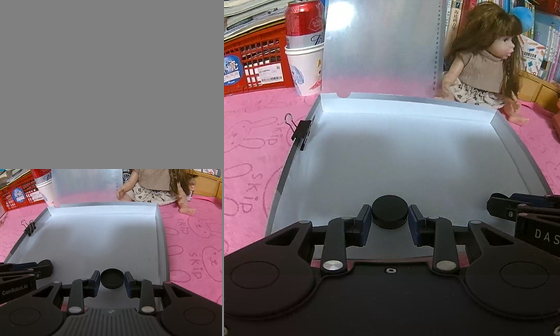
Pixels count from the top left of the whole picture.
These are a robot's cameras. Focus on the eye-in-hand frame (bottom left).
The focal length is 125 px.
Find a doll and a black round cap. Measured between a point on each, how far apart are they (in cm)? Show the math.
Doll: at (155, 170), depth ≈ 26.5 cm
Black round cap: at (112, 278), depth ≈ 16.7 cm
Gap in the image plane ≈ 25.7 cm
Depth gap = 26.5 − 16.7 = 9.8 cm
Total distance = √(gap in the image plane² + depth gap²) = √(25.7² + 9.8²) = 27.5 cm
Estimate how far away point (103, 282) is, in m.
0.165
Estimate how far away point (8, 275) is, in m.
0.102
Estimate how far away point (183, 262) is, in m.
0.188
